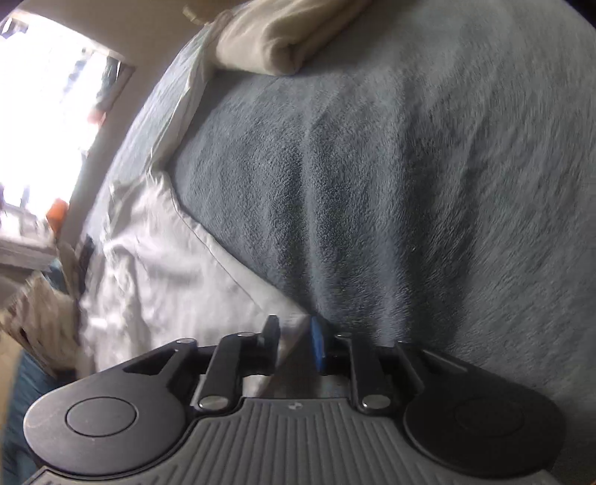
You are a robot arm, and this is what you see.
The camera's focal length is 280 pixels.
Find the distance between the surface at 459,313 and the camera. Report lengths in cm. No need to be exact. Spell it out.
twelve centimetres

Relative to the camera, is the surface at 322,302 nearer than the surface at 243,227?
yes

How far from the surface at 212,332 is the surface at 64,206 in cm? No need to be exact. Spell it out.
two hundred twelve centimetres

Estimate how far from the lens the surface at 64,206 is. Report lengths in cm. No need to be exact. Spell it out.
one hundred forty-nine centimetres

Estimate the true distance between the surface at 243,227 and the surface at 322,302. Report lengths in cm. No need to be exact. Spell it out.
ten centimetres

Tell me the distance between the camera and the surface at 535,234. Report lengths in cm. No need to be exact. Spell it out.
ten centimetres

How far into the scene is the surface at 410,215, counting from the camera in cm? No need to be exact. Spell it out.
fourteen centimetres

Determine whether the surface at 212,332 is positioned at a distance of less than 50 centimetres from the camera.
yes

